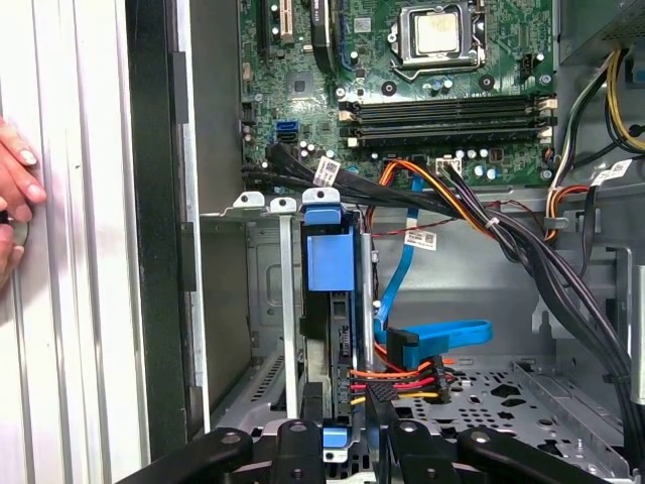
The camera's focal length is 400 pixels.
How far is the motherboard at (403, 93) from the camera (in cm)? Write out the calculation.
Actual size ≈ 24.5 cm
Endpoints: (242, 93), (553, 93)
Size in the image = 553 - 242 = 311 px
Distance = focal length * actual size / size in the image = 400 * 24.5 / 311 = 31.5 cm
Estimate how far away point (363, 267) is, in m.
0.196
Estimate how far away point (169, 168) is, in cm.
17.5
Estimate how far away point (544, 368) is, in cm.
32.5
